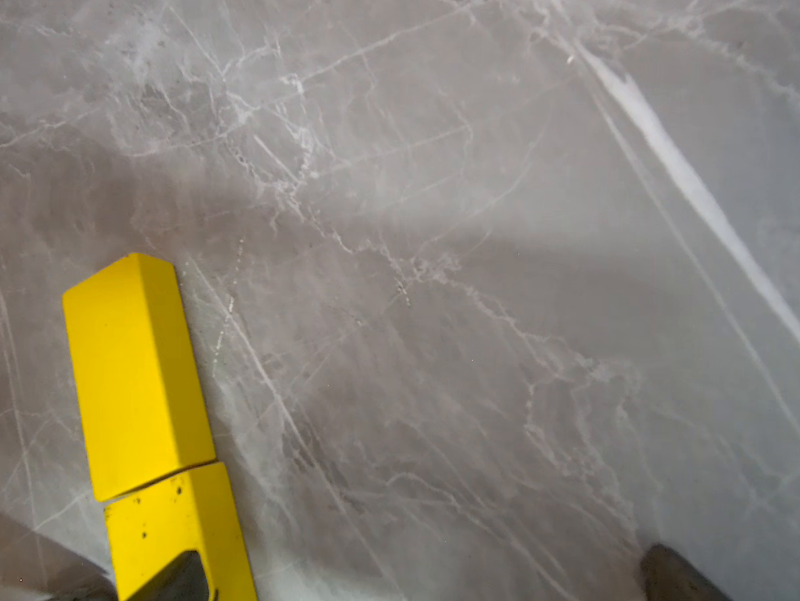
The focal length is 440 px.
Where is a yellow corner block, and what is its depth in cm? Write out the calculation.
Pixel: (144, 415)
Opposite edges: (108, 266), (156, 479)
Apparent size = sqrt((156 - 108)^2 + (479 - 266)^2) = 218 px
Actual size: about 6.1 cm
Depth = focal length * actual size / apparent size = 440 * 6.1 / 218 = 12.3 cm
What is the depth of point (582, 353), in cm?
11.0
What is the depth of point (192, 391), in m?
0.13
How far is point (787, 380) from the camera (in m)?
0.10
